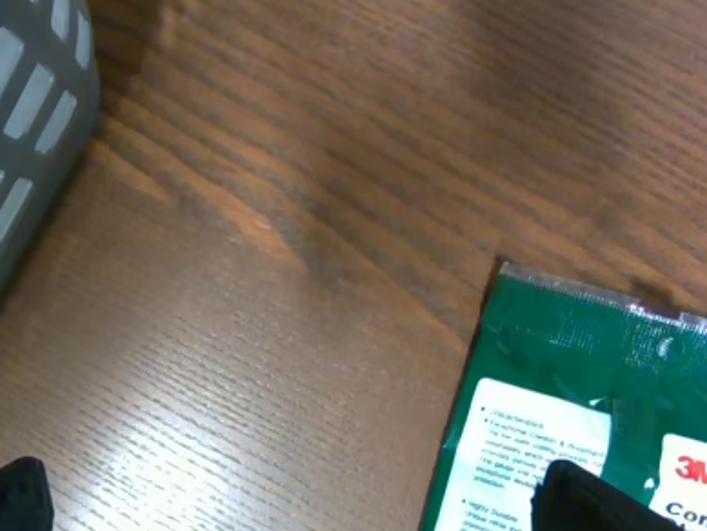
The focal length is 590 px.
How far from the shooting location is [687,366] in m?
0.232

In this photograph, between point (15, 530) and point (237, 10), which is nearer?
point (15, 530)

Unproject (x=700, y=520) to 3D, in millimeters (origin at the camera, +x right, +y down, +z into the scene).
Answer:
(123, 92, 221)

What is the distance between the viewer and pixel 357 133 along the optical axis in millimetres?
240

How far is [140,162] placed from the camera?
0.232 m

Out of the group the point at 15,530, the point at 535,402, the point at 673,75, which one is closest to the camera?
the point at 15,530

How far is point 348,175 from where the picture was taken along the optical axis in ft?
0.782

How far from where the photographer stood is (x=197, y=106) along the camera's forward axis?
23.5 cm

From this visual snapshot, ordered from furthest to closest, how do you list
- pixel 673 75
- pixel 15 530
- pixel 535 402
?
pixel 673 75, pixel 535 402, pixel 15 530

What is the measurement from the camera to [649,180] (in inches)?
9.73

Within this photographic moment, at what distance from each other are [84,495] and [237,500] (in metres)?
0.062

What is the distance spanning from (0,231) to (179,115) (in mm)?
86

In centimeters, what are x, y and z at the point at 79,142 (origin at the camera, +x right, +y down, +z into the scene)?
(-10.6, -4.8, 21.9)

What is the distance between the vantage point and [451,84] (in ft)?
0.800

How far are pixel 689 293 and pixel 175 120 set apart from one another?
21.5 cm

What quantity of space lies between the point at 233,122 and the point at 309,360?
0.100 metres

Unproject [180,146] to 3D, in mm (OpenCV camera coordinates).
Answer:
(-70, -48, 234)

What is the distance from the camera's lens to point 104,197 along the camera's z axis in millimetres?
230

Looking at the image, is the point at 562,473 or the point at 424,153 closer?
the point at 562,473

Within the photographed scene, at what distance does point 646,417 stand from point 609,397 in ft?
0.047

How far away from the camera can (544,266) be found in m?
0.242

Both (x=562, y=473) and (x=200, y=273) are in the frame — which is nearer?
(x=562, y=473)

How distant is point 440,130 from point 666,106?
9.0 cm
